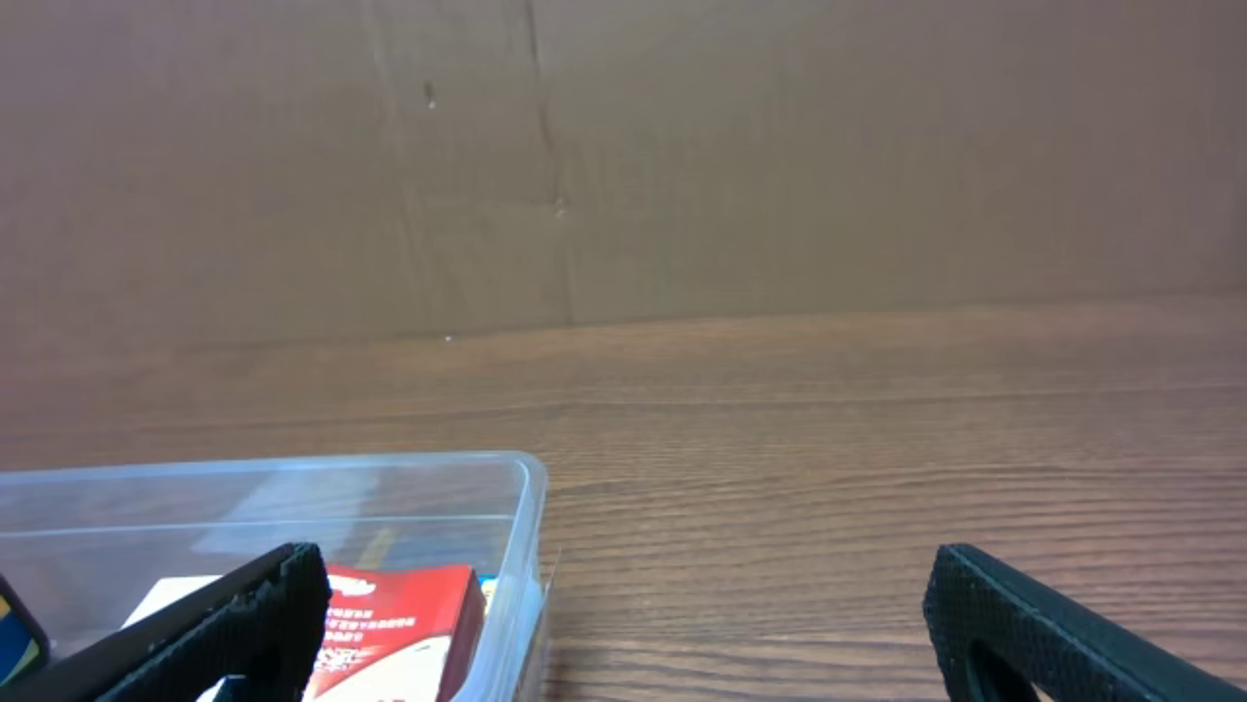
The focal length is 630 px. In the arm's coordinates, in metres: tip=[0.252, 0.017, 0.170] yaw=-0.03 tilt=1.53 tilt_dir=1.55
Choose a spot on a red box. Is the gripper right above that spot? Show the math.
Red box: at (398, 615)
Going straight down, the gripper lands: below the image
Error right in the image ~ -0.098 m
Error up in the image ~ 0.103 m
Image right, in the arm's axes = (cos(yaw), sin(yaw)) = (cos(-0.03), sin(-0.03)) = (1.000, -0.030)
Image up, in the arm's axes = (-sin(yaw), cos(yaw)) = (0.030, 1.000)
Move = error right * image right + error up * image up = -0.098 * (1.000, -0.030) + 0.103 * (0.030, 1.000) = (-0.095, 0.106) m
New position = tip + move = (0.252, 0.017) + (-0.095, 0.106) = (0.157, 0.123) m
Distance to move = sqrt((-0.095)**2 + 0.106**2) = 0.142 m
Lined up (within 0.02 m)? 0.142 >= 0.02, so no
